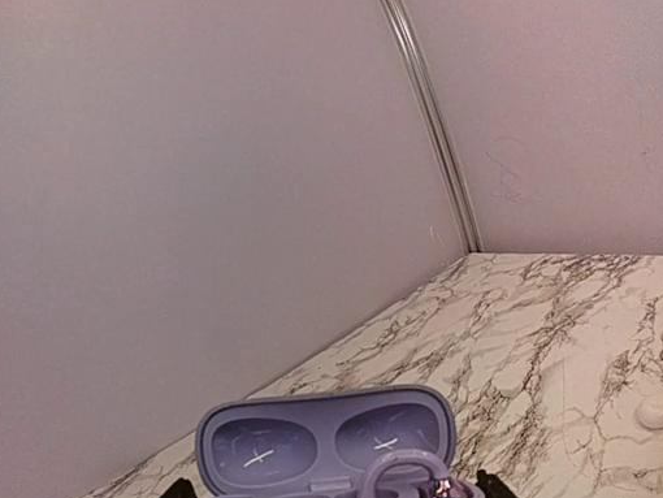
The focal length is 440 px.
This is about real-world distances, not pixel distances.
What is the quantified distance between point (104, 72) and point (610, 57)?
82.6 cm

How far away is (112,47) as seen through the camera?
58.2 cm

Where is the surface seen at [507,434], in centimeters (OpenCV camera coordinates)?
(18.6, 19.3, 40.8)

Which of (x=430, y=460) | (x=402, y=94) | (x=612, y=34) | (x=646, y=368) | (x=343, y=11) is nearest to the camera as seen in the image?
(x=430, y=460)

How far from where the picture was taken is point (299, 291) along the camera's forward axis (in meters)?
0.764

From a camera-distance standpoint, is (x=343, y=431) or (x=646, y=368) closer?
(x=343, y=431)

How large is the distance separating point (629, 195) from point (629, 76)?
21.7 cm

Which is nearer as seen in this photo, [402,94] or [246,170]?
[246,170]

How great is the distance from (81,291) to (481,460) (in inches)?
22.09

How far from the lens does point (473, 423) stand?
0.448 metres

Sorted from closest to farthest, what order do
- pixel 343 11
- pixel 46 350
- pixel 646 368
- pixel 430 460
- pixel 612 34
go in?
pixel 430 460, pixel 646 368, pixel 46 350, pixel 612 34, pixel 343 11

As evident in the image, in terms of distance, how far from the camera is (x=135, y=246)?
608mm

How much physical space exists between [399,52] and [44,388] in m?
0.948

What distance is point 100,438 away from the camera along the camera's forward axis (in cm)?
55.9

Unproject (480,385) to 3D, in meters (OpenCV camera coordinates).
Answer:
(0.187, 0.169, 0.511)

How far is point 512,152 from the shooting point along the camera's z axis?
0.852 meters

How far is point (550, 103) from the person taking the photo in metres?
0.737

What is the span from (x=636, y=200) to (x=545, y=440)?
1.724 ft

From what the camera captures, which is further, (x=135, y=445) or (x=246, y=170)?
(x=246, y=170)

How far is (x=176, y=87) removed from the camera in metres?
0.644

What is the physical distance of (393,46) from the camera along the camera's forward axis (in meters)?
0.914

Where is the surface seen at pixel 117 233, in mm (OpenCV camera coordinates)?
(-314, -26, 594)

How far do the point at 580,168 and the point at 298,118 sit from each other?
54.0cm
